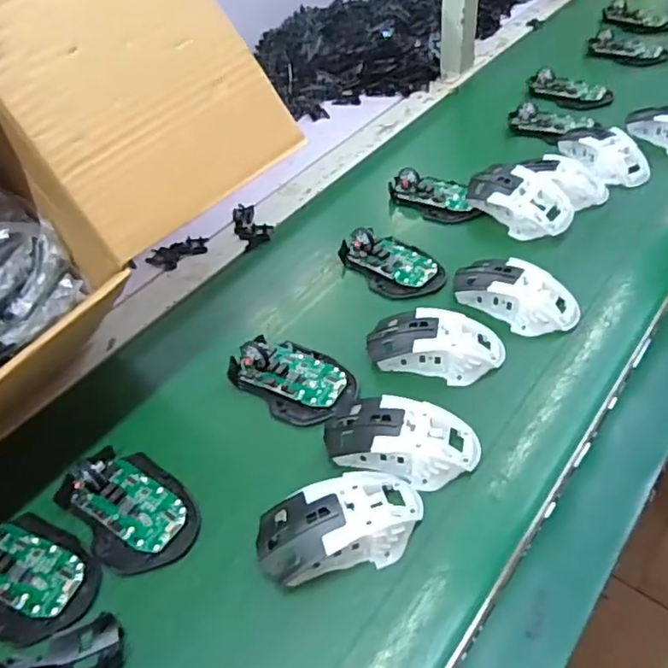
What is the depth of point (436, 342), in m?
0.509
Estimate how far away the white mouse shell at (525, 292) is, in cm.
56.0
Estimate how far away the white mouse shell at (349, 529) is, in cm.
41.9
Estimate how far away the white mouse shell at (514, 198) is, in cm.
64.8
